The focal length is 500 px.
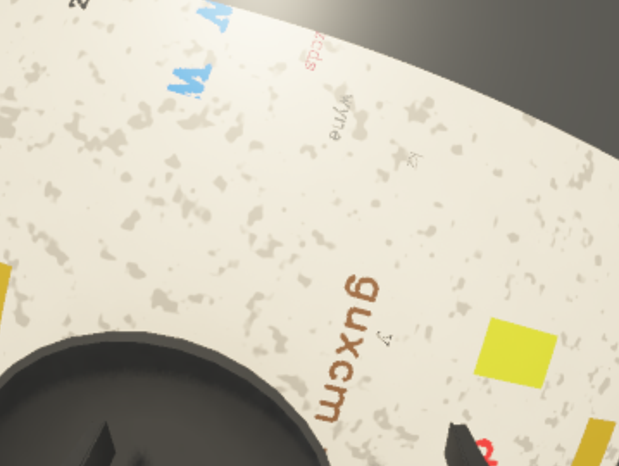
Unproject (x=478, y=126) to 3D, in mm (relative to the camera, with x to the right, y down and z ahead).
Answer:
(72, -45, 200)

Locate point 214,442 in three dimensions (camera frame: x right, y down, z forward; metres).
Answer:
(-0.037, 0.082, 0.181)

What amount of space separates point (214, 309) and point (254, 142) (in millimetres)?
66

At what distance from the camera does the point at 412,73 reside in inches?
7.73

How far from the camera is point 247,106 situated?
0.187 metres

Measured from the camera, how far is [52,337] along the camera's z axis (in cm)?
17.6

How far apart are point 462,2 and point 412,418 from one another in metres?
0.183

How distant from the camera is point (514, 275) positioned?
7.97 inches

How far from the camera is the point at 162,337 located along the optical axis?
0.471ft

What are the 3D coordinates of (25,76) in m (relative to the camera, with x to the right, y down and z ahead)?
(-0.117, -0.065, 0.174)

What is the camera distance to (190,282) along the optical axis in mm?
184

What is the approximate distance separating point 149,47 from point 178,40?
12 mm

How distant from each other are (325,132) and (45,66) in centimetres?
11.8

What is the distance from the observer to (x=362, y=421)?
7.59 inches

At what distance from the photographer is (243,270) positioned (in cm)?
18.7

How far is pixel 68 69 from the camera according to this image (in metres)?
0.177
